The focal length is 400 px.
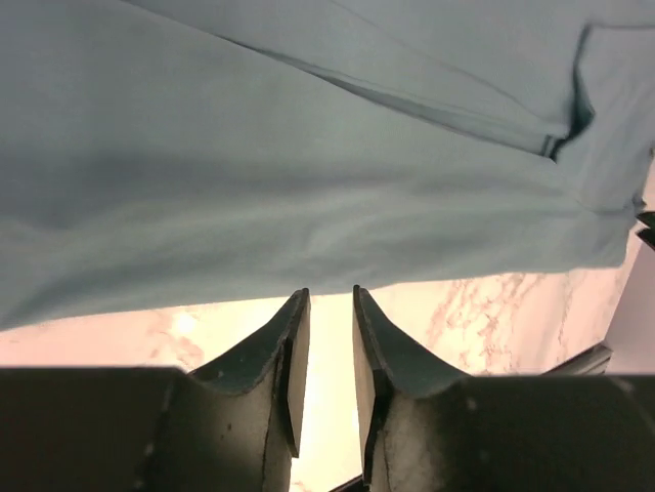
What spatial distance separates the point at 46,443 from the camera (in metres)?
0.031

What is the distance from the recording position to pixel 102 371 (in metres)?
0.035

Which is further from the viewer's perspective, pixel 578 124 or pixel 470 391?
pixel 578 124

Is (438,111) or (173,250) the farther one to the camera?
(438,111)

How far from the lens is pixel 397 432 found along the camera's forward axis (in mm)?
51

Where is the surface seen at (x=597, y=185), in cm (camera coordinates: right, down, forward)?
(26.6, -6.3, 40.0)

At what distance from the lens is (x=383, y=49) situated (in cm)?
21.8

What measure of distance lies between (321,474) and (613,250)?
43.3 cm

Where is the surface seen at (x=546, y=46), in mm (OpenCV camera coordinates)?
(160, -151, 299)

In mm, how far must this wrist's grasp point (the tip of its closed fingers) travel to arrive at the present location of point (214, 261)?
81

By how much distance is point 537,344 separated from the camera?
1.609 ft

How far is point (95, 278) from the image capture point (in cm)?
17.4

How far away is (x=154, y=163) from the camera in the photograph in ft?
0.565

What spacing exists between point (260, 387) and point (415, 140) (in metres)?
0.221

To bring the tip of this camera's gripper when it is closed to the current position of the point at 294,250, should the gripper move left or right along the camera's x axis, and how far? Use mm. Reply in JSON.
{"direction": "left", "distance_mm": 21}

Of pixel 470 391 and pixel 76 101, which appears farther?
pixel 76 101

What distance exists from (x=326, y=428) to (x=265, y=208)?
0.611 feet

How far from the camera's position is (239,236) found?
207 mm

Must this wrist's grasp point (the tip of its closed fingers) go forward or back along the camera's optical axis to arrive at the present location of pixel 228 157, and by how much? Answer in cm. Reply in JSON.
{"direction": "forward", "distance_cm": 4.0}

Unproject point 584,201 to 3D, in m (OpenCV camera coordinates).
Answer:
(0.250, -0.046, 0.395)

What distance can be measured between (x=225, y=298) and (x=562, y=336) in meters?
0.490

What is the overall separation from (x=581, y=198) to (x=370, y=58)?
11.24 inches

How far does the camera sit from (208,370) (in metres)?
0.077

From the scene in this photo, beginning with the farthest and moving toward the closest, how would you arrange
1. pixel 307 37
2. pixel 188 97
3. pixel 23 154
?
pixel 307 37 > pixel 188 97 > pixel 23 154

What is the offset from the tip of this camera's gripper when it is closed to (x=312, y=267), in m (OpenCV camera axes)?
(-0.011, -0.007, 0.092)

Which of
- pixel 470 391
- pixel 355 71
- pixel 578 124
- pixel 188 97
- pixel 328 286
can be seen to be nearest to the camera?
pixel 470 391
